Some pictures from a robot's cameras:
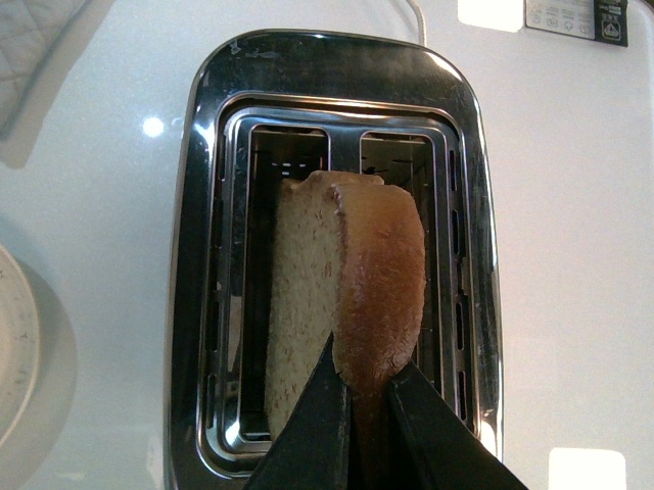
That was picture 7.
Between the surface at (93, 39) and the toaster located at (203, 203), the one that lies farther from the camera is the surface at (93, 39).
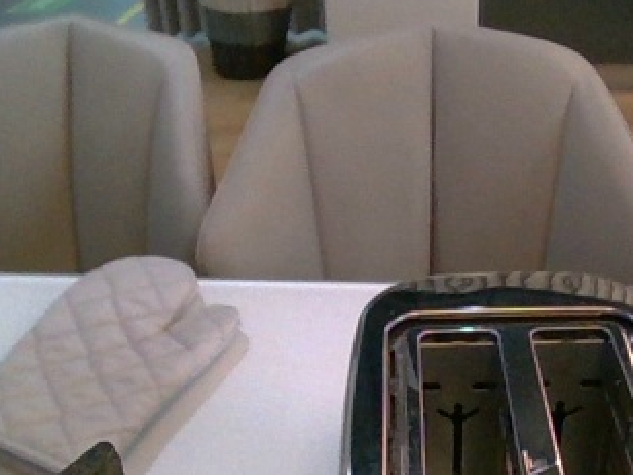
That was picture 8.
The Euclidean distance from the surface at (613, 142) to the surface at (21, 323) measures 61.9 centimetres.
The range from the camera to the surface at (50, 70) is 103.3 centimetres.
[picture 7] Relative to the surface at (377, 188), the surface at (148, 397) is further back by 24.4 centimetres.
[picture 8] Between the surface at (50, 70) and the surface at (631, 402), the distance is 86.3 centimetres.
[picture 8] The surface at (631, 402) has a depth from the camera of 35.8 centimetres.
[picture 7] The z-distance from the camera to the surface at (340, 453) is 6.2 centimetres.
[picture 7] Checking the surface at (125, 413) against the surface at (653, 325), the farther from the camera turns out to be the surface at (653, 325).
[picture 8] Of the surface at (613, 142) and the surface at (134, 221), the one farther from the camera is the surface at (134, 221).
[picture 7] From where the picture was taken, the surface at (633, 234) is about 45.1 centimetres away.
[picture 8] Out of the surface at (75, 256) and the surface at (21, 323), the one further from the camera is the surface at (75, 256).
